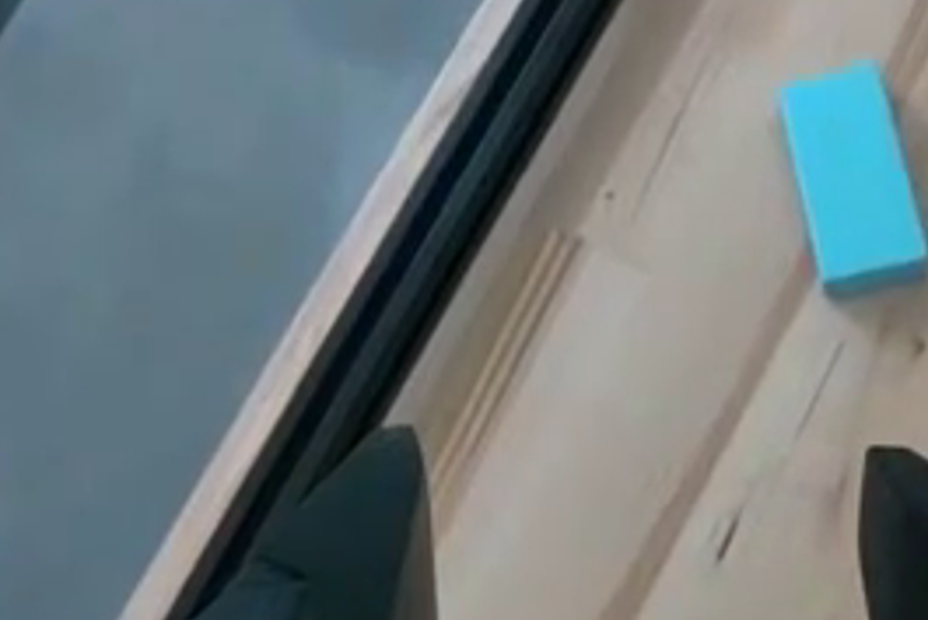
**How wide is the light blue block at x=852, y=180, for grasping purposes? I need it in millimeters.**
31

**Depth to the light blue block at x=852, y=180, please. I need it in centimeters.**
30.7

